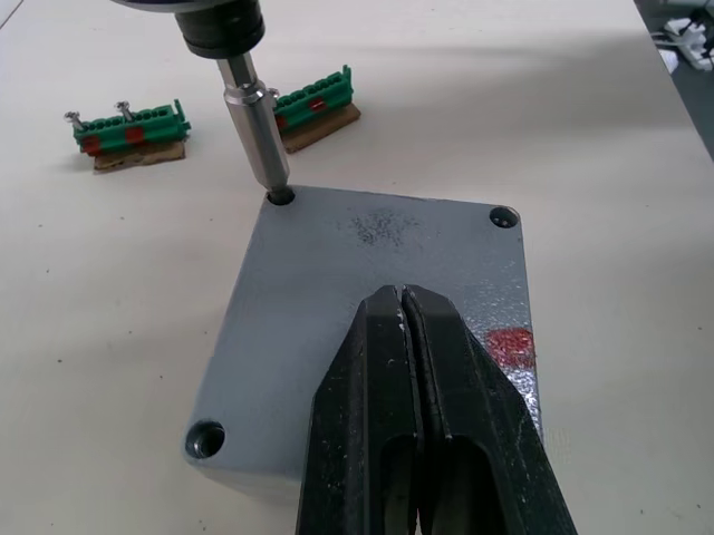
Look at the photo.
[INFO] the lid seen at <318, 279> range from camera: 4 inches.
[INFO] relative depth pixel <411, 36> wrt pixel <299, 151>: 2 inches.
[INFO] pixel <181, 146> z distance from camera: 8 inches.
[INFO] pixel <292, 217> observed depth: 5 inches.
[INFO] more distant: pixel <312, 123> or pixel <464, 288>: Pixel <312, 123>.
